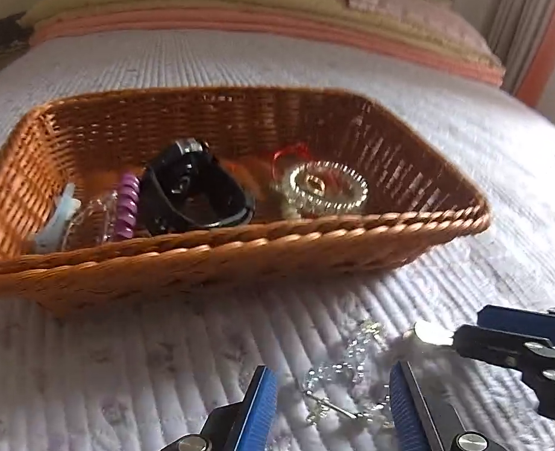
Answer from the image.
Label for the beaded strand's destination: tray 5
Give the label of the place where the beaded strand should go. The beaded strand should go in tray 5.
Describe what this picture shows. A brown woven basket of small accessories sits on a bed with a pale ridged cover, while open blue and black gripper jaws are poised around a clear beaded strand in front of it.
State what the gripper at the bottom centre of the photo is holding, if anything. Nothing, its jaws are open.
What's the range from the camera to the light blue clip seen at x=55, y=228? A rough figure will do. ~8 inches.
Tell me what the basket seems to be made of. The basket seems to be made of woven wicker.
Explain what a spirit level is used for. A spirit level is used to check whether a surface is perfectly horizontal or vertical.
